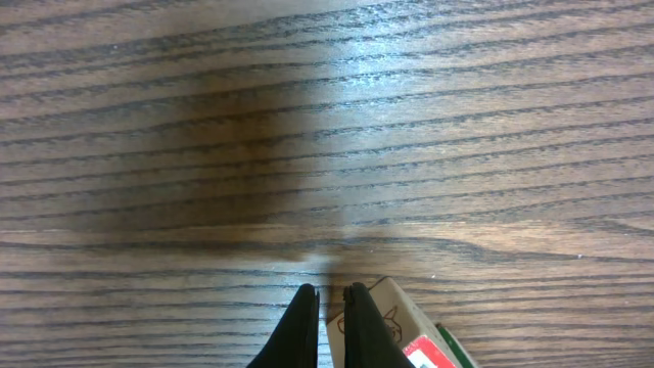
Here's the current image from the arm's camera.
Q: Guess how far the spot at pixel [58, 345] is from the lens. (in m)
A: 0.106 metres.
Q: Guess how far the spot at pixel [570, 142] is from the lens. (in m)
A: 0.113 metres.
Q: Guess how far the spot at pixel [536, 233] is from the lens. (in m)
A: 0.120 metres.
